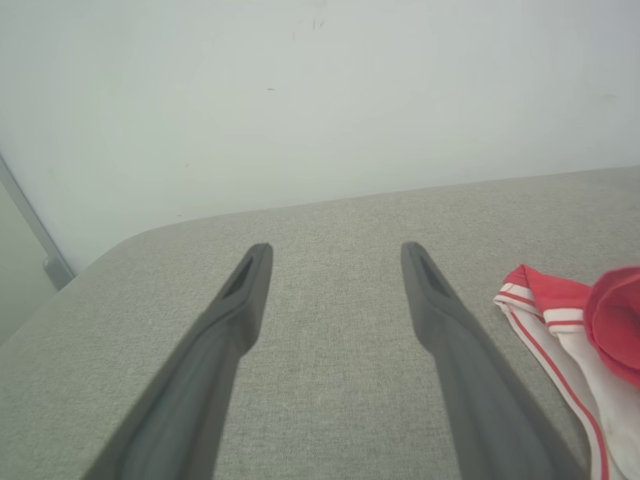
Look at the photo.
Compute the depth of the spot at column 116, row 293 in camera coordinates.
(A) 127.0 cm
(B) 39.4 cm
(C) 70.8 cm
Answer: B
As seen in the photo, which lies farther from the camera: the spot at column 479, row 242 or the spot at column 258, row 394?
(A) the spot at column 258, row 394
(B) the spot at column 479, row 242
Answer: B
farther from camera: the spot at column 288, row 352 or the spot at column 415, row 223?
(A) the spot at column 415, row 223
(B) the spot at column 288, row 352
Answer: A
The spot at column 34, row 241 — depth?
(A) 330.5 cm
(B) 162.3 cm
(C) 673.1 cm
(D) 79.7 cm
Answer: D
Give me the depth of the spot at column 231, row 163.
(A) 101.8 cm
(B) 70.1 cm
Answer: B
how far the spot at column 415, row 223 from the spot at column 258, row 394
(A) 10.3 cm
(B) 25.4 cm
(C) 16.2 cm
(D) 39.8 cm
Answer: B
The spot at column 231, row 163 to the spot at column 34, row 241, how far?
(A) 26.2 cm
(B) 51.9 cm
Answer: B
